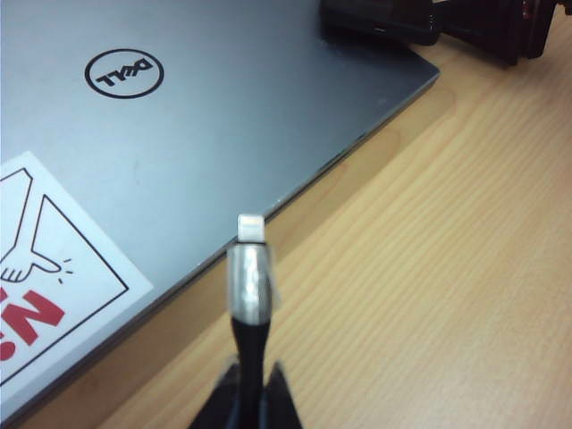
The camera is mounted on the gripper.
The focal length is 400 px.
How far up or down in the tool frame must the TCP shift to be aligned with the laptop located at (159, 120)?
up: 0.021 m

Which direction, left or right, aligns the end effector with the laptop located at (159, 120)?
left

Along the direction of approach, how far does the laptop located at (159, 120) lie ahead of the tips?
0.141 m

